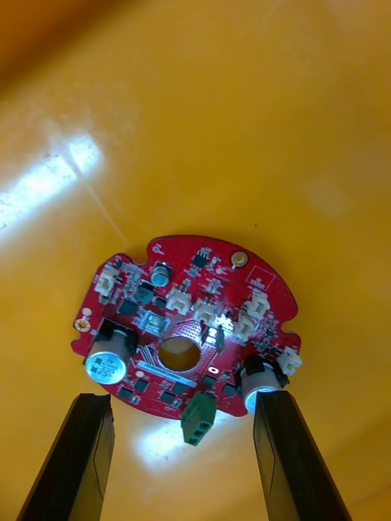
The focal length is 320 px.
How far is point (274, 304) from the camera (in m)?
0.13
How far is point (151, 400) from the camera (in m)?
0.14
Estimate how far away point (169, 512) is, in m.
0.17
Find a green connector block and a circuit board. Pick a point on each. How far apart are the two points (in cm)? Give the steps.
Green connector block: at (199, 413), depth ≈ 13.4 cm
Circuit board: at (228, 304), depth ≈ 12.7 cm
Difference across the image ≈ 4.8 cm
Depth difference = 13.4 - 12.7 = 0.7 cm
Distance = sqrt(difference across the image^2 + depth difference^2) = sqrt(4.8^2 + 0.7^2) = 4.9 cm
